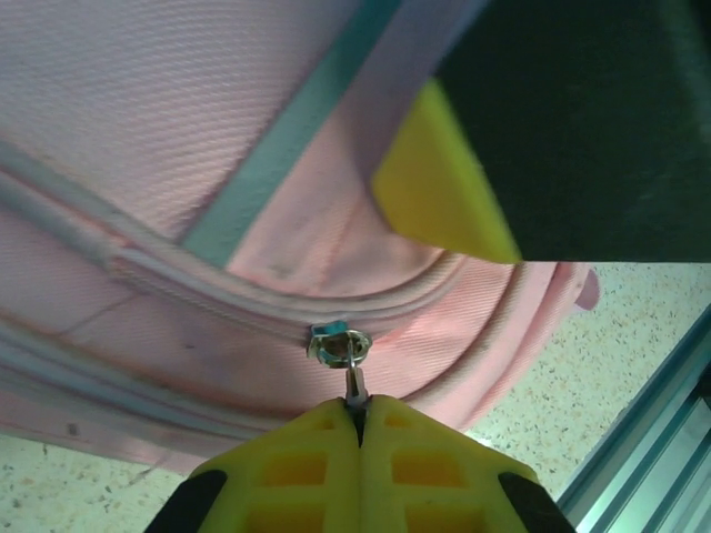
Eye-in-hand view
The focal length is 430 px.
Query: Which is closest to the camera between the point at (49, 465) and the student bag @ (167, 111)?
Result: student bag @ (167, 111)
